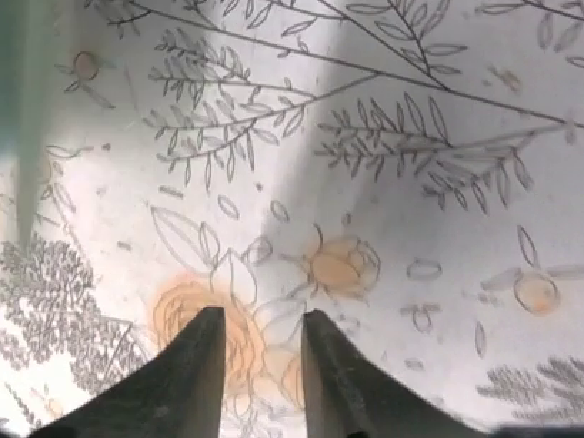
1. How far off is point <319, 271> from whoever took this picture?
approx. 16.4cm
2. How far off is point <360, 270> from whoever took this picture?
approx. 15.9cm
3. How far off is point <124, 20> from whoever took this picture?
approx. 16.3cm
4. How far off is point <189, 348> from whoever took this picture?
approx. 11.1cm
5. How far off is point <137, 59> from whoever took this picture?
approx. 16.5cm
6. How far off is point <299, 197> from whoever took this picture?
approx. 15.9cm
